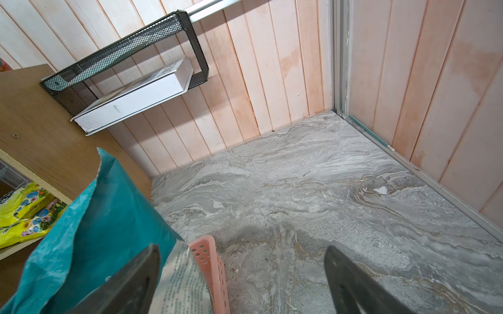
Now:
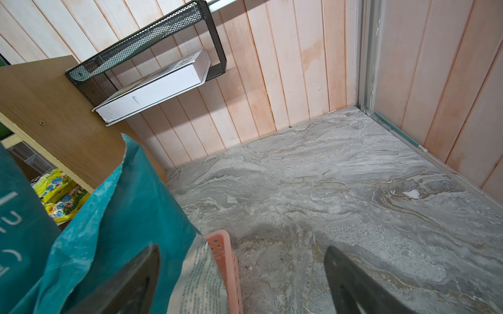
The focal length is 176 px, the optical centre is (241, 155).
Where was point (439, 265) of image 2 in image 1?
[404, 254]
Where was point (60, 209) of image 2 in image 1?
[37, 225]
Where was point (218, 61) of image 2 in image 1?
[199, 69]
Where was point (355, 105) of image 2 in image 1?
[332, 109]
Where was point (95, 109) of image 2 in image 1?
[74, 119]
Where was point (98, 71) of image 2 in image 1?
[76, 80]
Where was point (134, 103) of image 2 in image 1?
[115, 112]
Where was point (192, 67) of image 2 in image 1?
[173, 76]
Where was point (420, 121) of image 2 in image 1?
[387, 124]
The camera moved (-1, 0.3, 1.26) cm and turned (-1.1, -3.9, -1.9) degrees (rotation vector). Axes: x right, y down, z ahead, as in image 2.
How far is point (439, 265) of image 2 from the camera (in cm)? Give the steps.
Match in image 1: (404, 254)
Lens distortion: small, but non-square pixels can throw off triangulation
Depth ≈ 23.9 cm
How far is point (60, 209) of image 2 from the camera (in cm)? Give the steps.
Match in image 1: (37, 225)
Lens distortion: small
Without the rotation = (37, 225) rotated by (1.1, 3.9, 1.9) degrees = (62, 210)
Shift in x = 62 − 60 = 2 px, too small to triangulate
Depth ≈ 30.5 cm
